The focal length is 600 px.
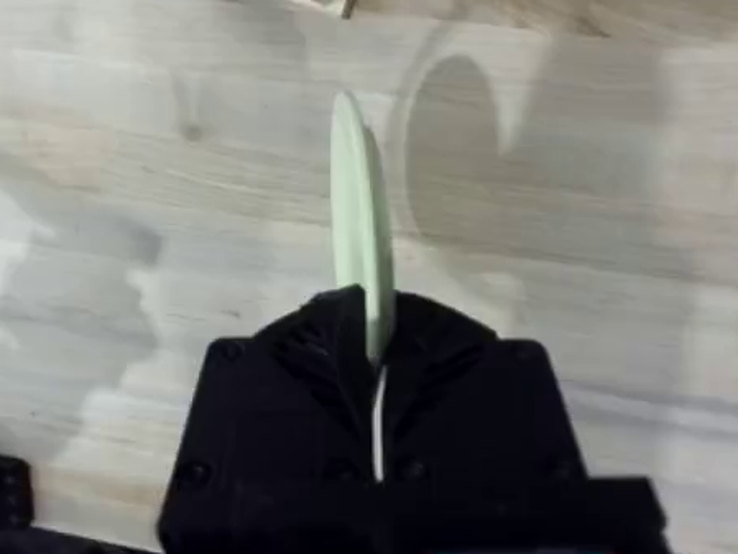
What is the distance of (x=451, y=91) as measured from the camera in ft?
1.180

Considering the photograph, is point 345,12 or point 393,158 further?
point 393,158

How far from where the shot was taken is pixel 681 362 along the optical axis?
0.395 m

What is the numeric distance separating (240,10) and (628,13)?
22.6 cm

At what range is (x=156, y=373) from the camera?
0.465 metres

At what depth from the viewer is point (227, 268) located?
425mm

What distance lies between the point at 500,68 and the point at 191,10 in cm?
19.3

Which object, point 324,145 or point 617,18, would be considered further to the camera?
point 324,145

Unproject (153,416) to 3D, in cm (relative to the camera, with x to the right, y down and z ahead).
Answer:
(-17.0, 11.0, 47.8)

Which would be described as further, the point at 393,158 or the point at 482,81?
the point at 393,158

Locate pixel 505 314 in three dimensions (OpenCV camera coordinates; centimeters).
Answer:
(9.1, 2.5, 40.3)

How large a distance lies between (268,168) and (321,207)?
0.043 metres

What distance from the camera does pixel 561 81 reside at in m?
0.348

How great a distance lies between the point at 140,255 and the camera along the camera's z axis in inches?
17.05

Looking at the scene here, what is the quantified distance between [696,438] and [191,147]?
0.394 meters

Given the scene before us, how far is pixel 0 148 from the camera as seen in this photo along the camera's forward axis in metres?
0.422

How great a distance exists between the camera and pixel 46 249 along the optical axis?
443mm
